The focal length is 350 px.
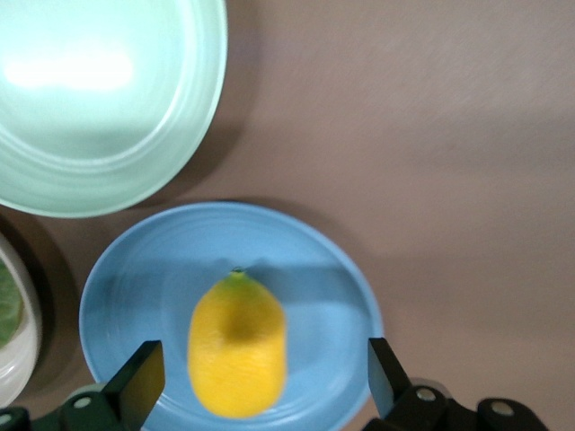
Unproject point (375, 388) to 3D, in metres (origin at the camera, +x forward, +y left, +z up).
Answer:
(0.135, -0.034, -0.067)

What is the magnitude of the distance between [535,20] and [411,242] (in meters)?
0.140

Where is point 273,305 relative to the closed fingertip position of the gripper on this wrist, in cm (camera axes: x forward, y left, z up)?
(3.9, -0.1, 0.8)

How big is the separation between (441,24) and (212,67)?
12.7 cm

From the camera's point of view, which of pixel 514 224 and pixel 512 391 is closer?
pixel 514 224

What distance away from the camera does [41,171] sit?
0.214 meters

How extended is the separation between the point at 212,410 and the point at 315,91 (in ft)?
0.632

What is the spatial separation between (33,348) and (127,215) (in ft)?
0.372

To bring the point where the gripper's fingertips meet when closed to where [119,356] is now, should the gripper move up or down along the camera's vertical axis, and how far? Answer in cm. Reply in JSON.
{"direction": "down", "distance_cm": 4.1}

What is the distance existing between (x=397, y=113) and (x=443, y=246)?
9.1cm

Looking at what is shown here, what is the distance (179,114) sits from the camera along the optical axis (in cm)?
20.1

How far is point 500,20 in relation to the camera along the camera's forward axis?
0.610 feet

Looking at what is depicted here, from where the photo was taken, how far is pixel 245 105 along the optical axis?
20.6 cm

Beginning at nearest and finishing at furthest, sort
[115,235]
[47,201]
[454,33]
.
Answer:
[454,33], [47,201], [115,235]

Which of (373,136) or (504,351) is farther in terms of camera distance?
(504,351)

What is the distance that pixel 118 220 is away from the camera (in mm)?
234

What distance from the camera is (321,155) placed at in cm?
21.3

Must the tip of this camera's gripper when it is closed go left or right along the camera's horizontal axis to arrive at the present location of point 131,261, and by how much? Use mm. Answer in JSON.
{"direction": "left", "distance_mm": 93}

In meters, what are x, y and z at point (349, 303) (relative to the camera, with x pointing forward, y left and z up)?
(0.224, -0.038, -0.056)

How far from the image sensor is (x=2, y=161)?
210 mm

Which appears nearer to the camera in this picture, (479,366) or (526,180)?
(526,180)

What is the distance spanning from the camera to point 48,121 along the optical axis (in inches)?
8.32

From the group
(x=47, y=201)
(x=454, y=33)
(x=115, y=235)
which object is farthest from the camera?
(x=115, y=235)

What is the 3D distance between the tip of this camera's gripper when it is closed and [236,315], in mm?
33

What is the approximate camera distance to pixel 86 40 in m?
0.197

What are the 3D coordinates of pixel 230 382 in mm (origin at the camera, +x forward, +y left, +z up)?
(186, 32, -89)

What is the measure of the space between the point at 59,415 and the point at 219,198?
0.145 meters
